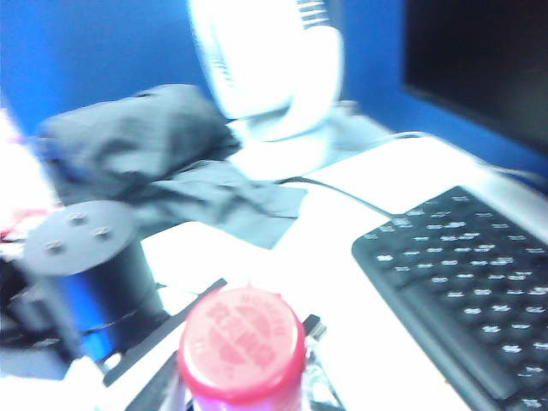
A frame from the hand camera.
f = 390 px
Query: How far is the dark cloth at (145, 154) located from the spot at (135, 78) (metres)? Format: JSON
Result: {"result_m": 0.208}
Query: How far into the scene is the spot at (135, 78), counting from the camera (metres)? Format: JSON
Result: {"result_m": 0.628}
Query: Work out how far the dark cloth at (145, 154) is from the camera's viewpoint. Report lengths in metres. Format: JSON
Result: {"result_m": 0.489}
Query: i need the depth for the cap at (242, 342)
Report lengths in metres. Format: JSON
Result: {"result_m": 0.096}
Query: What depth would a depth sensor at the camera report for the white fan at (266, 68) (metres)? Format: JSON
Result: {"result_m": 0.497}
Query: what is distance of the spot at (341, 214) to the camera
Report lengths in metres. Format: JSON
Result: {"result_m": 0.471}
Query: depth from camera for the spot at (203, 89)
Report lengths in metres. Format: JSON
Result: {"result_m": 0.681}
